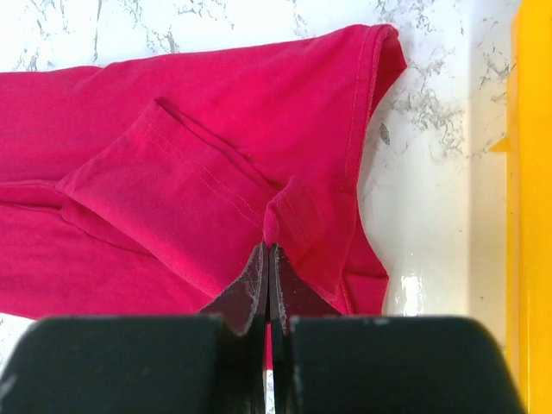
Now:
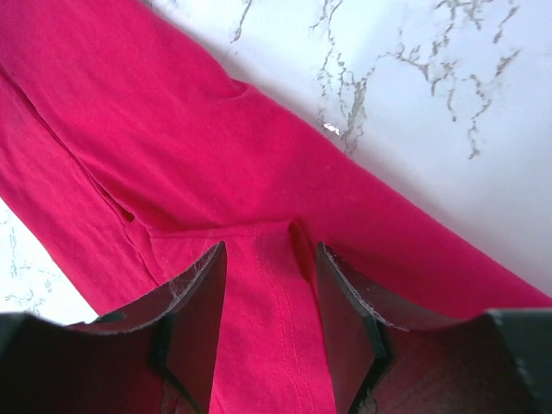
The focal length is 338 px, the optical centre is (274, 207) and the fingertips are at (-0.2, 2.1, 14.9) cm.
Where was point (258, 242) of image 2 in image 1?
[139, 123]
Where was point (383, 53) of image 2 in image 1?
[172, 16]
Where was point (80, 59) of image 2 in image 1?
out of view
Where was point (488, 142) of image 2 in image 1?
[235, 19]
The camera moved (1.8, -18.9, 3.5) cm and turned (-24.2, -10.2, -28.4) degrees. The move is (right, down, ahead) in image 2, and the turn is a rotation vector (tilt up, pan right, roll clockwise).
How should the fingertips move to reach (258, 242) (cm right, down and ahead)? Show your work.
Same point in image 1: (139, 123)
Lens distortion: small
Corrected for the turn = (139, 123) rotated by (24.2, 10.2, 28.4) degrees = (284, -101)
Shift in y = -101 − 242 = -343 px
Pixels from centre = -101 − 207 = -308 px
Depth = (focal length × move down − pixels from centre × move ahead) ÷ shift = (338 × (-18.9) − (-308) × 3.5) ÷ (-343) = (-6388.2 − (-1078)) ÷ (-343) = -5310.2 ÷ (-343) = 15.5 cm
Right of the camera = (x − centre x) × depth ÷ focal length = (258 − 274) × 15.5 ÷ 338 = -0.7 cm
Down from the camera = (y − centre y) × depth ÷ focal length = (242 − 207) × 15.5 ÷ 338 = 1.6 cm
Offset = (right, down, depth) − fingertips = (-0.7, 1.6, 15.5) − (-0.2, 2.1, 14.9) = (-0.5, -0.5, 0.6) cm
Between the fingers? maybe
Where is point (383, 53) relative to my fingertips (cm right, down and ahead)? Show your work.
Same point in image 1: (172, 16)
Lens distortion: small
Corrected for the turn = (172, 16) rotated by (24.2, 10.2, 28.4) degrees = (396, -269)
Shift in y = -269 − 53 = -322 px
Pixels from centre = -269 − 207 = -476 px
Depth = (focal length × move down − pixels from centre × move ahead) ÷ shift = (338 × (-18.9) − (-476) × 3.5) ÷ (-322) = (-6388.2 − (-1666)) ÷ (-322) = -4722.2 ÷ (-322) = 14.7 cm
Right of the camera = (x − centre x) × depth ÷ focal length = (383 − 274) × 14.7 ÷ 338 = 4.7 cm
Down from the camera = (y − centre y) × depth ÷ focal length = (53 − 207) × 14.7 ÷ 338 = -6.7 cm
Offset = (right, down, depth) − fingertips = (4.7, -6.7, 14.7) − (-0.2, 2.1, 14.9) = (4.9, -8.8, -0.2) cm
Between the fingers? no
